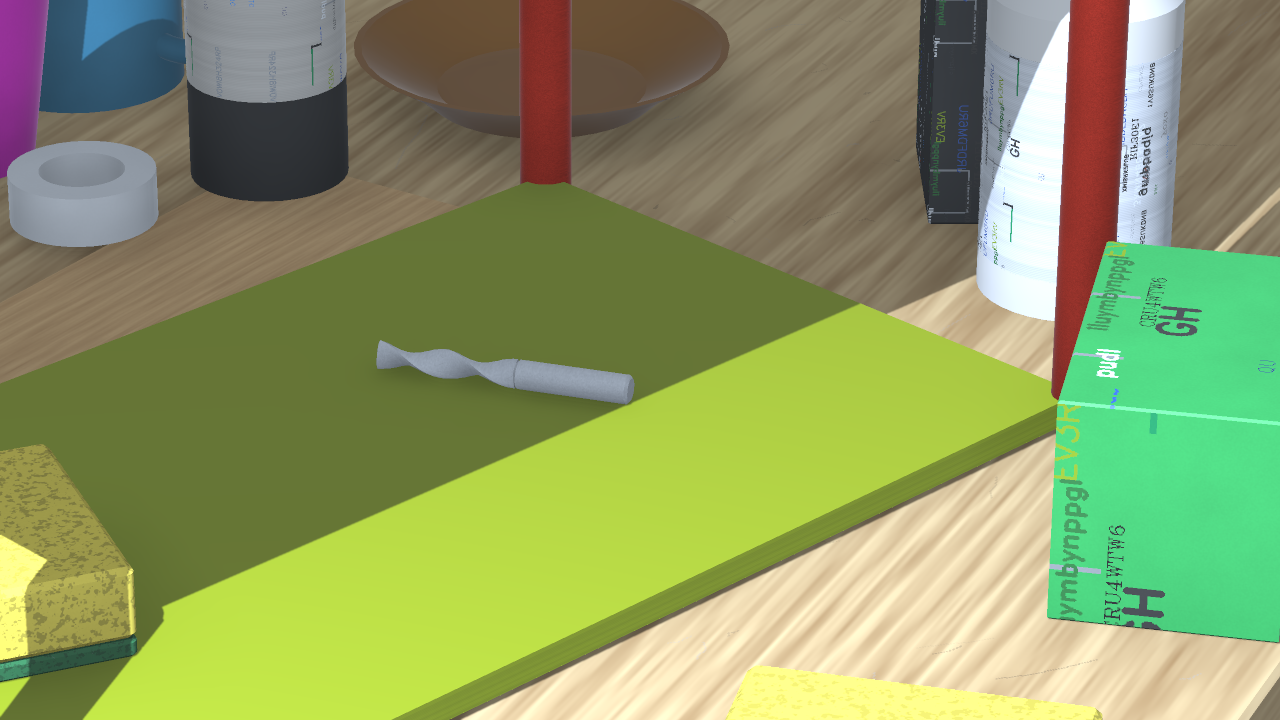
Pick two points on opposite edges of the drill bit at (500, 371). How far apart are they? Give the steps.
True size ~ 9.1 cm
Edge pixels: (377, 354), (633, 390)
Size in pixels = sqrt((633 - 377)**2 + (390 - 354)**2) = 259 px
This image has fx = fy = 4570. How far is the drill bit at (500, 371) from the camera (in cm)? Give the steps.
Depth = focal length * true size / size in pixels = 4570 * 9.1 / 259 = 160.6 cm
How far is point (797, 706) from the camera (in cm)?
130.8
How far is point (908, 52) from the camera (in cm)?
185.7
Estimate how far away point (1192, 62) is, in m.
1.848
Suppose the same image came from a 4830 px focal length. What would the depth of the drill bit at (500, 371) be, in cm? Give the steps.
Depth = focal length * true size / size in pixels = 4830 * 9.1 / 259 = 169.7 cm
